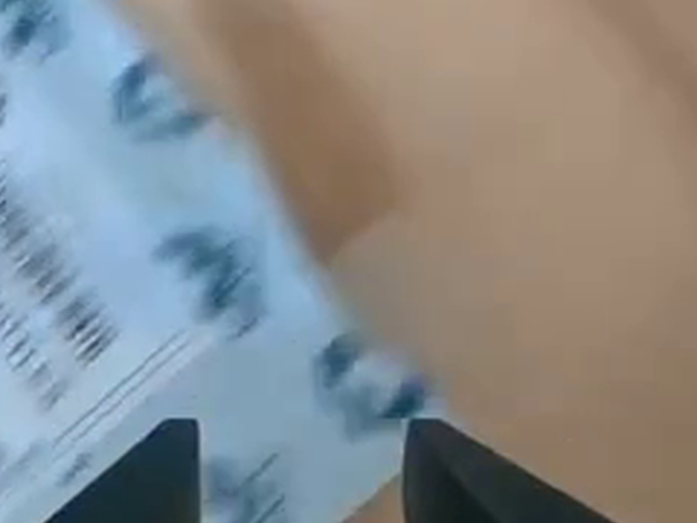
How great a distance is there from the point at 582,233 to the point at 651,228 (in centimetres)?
1.4

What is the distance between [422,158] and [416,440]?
5.04 inches

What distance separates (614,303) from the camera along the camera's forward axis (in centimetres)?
20.4

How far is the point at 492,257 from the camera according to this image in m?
0.214

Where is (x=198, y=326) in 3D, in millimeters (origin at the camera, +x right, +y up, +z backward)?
(-34, -15, -206)

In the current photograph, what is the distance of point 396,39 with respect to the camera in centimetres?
22.9

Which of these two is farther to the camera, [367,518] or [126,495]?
[367,518]

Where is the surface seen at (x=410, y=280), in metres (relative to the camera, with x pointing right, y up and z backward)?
(0.014, -0.005, -0.219)

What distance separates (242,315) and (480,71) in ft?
0.253

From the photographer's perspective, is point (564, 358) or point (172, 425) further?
point (564, 358)

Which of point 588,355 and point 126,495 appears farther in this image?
point 588,355

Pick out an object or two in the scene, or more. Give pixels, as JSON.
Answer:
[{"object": "pack", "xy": [39, 286]}]

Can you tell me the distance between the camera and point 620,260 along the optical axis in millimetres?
205

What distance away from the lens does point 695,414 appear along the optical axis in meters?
0.196

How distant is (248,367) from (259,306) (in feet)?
0.044

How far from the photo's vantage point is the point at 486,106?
0.219 m

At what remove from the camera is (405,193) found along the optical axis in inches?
8.77

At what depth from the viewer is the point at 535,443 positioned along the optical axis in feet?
0.674
